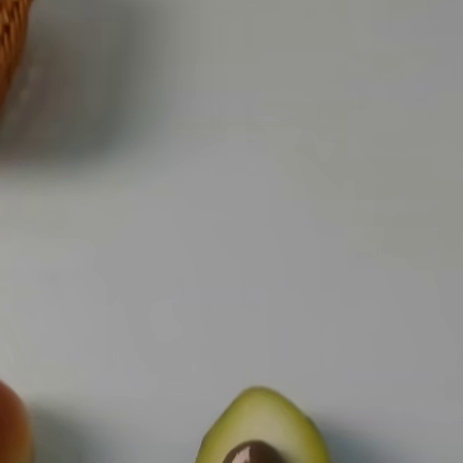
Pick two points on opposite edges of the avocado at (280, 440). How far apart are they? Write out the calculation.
True size ~ 5.7 cm
Edge pixels: (202, 440), (323, 440)
Size in the image = 323 - 202 = 121 px
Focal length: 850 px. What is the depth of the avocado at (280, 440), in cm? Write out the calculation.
Depth = focal length * true size / size in the image = 850 * 5.7 / 121 = 40.0 cm
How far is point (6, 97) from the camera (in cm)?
58.4
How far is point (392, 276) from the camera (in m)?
0.485
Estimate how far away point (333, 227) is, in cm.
50.8
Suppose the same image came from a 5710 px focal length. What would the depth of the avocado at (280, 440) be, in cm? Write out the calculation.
Depth = focal length * true size / size in the image = 5710 * 5.7 / 121 = 269.0 cm
